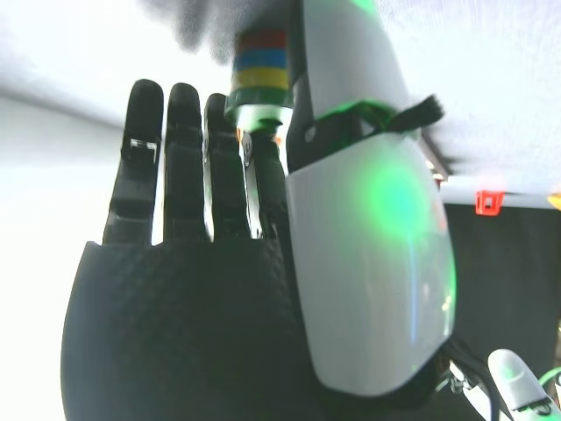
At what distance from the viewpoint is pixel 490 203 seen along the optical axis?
1.538ft

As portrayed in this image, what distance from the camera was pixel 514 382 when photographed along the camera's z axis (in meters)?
0.24

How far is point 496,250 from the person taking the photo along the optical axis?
2.457 ft

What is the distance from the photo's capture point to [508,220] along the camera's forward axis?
0.74 m

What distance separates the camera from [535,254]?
0.73 m
